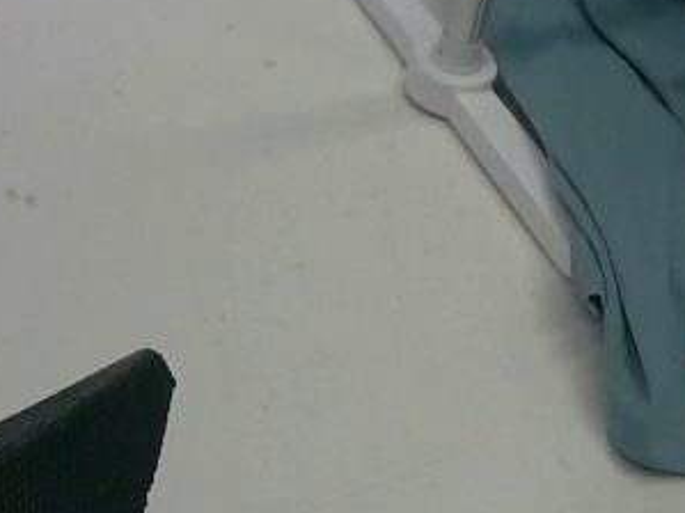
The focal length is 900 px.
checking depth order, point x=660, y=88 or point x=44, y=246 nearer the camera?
point x=44, y=246
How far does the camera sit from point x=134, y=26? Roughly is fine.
62 cm
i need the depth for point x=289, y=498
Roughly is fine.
40 cm
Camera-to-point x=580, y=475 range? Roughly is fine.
42 cm
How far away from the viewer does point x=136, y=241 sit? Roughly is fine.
50 cm
